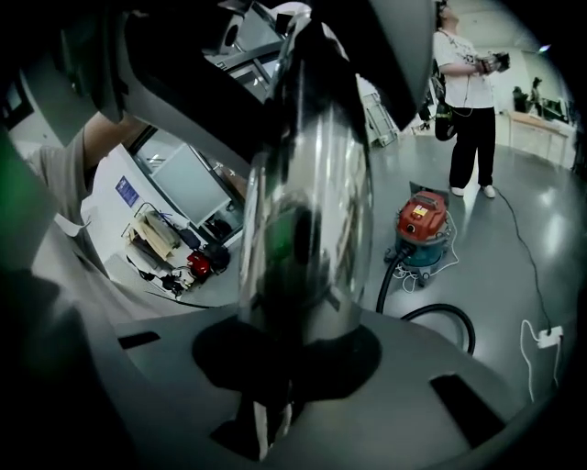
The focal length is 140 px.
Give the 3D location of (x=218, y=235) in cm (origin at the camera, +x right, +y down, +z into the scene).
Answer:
(-146.4, 13.4, 269.0)

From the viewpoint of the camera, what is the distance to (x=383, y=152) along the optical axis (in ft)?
7.156

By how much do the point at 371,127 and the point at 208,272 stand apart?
4.360 meters

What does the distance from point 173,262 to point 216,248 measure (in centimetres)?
89.4

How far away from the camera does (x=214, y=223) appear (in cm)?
256.8

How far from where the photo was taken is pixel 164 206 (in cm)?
180.5

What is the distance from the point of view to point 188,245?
1.769 metres

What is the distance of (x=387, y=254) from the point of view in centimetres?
86.3

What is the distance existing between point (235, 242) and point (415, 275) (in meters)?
2.656

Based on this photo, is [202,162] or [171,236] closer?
[171,236]

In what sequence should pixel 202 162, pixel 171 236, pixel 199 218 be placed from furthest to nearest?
1. pixel 199 218
2. pixel 202 162
3. pixel 171 236

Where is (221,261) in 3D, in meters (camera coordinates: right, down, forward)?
(-1.098, 0.518, 2.082)

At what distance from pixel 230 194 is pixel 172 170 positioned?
1131mm

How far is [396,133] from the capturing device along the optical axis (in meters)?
2.395

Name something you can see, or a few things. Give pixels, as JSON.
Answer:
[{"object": "floor", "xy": [513, 267]}, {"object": "red-and-teal drum vacuum cleaner", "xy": [424, 224]}]

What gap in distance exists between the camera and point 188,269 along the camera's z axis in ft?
6.541

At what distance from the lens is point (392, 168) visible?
66.85 inches

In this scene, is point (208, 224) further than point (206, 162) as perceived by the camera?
Yes
